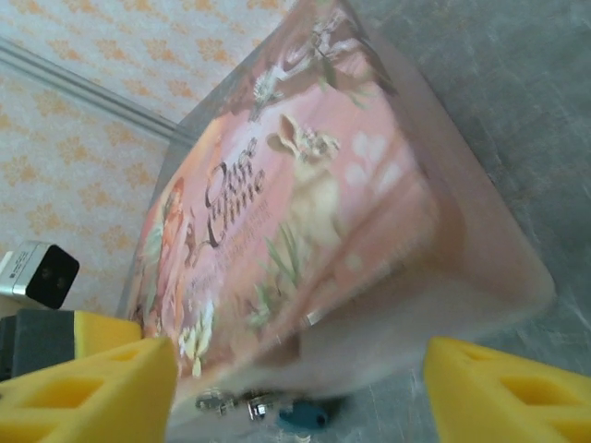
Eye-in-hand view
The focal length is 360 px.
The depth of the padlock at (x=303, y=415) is eighteen centimetres.
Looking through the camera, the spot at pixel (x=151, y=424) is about eight centimetres away.
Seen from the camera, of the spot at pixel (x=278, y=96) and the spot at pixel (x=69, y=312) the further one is the spot at pixel (x=69, y=312).
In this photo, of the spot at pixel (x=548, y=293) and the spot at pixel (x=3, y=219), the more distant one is the spot at pixel (x=3, y=219).
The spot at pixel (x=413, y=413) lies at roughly sixteen centimetres from the camera.
